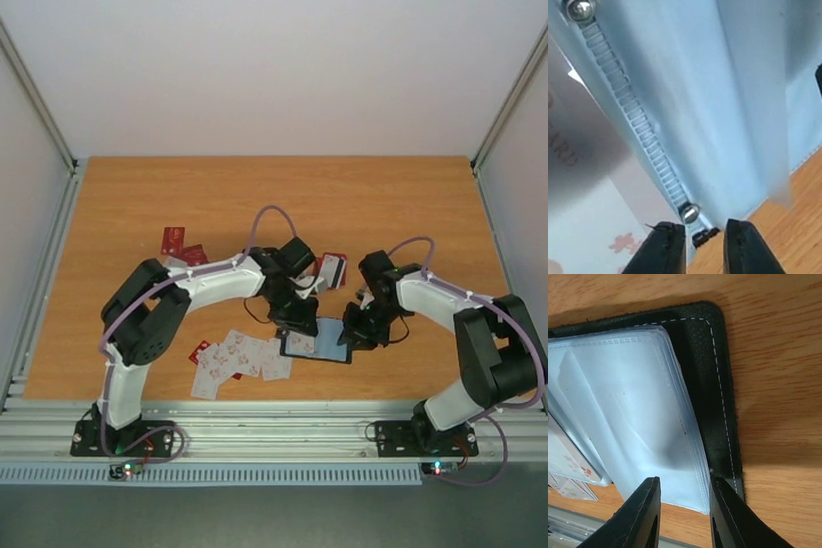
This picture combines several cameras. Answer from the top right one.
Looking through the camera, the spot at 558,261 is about 11.4 centimeters away.
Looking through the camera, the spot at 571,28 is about 9.2 centimeters away.
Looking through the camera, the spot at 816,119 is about 15.1 centimeters away.
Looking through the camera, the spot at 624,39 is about 9.9 centimeters away.
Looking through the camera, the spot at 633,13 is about 9.7 centimeters away.
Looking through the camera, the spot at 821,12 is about 13.0 centimeters away.
